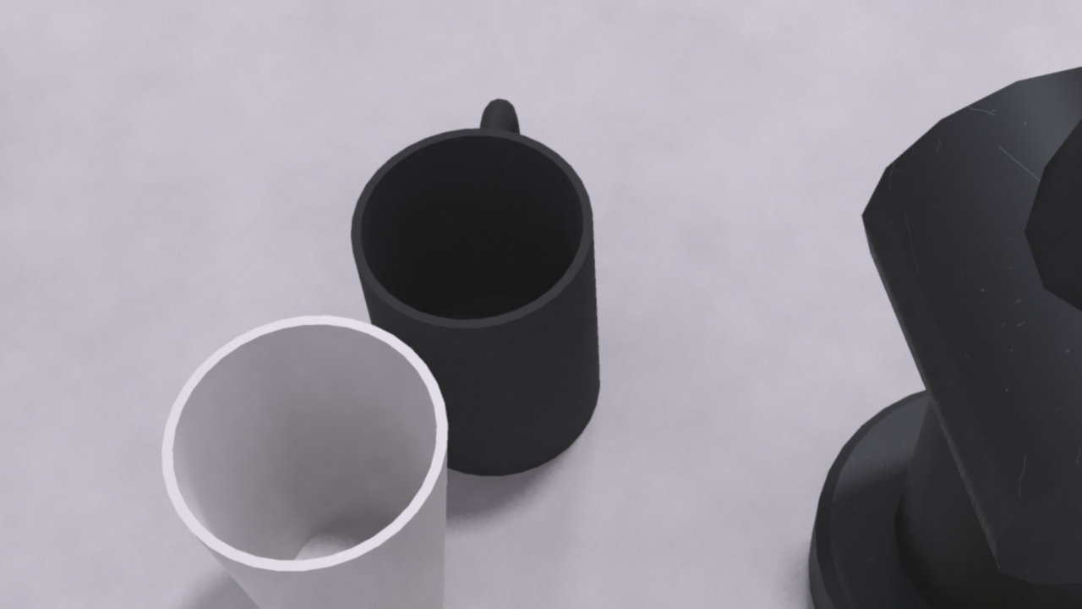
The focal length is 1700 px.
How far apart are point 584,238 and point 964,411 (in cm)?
15.3

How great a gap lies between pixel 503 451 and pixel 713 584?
8.3cm

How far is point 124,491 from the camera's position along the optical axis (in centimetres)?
59.0

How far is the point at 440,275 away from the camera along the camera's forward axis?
0.60 metres

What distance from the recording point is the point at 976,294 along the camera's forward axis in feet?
1.30

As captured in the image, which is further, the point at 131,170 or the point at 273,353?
the point at 131,170

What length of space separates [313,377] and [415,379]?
0.04 m

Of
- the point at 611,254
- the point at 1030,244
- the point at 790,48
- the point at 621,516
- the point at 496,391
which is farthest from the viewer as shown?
the point at 790,48

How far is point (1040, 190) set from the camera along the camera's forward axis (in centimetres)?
39.3

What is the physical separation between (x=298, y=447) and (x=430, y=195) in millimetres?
94

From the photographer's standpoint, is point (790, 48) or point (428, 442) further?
point (790, 48)

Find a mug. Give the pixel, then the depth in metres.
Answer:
(482, 260), 0.602 metres

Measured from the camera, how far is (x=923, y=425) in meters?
0.48

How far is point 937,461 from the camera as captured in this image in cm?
46.1

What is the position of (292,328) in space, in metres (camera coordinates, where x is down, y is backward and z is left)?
(0.007, -0.492, 0.072)

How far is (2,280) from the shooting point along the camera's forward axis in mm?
641

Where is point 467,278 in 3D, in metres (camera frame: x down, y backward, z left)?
(-0.009, -0.610, 0.026)

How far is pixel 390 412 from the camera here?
516 mm
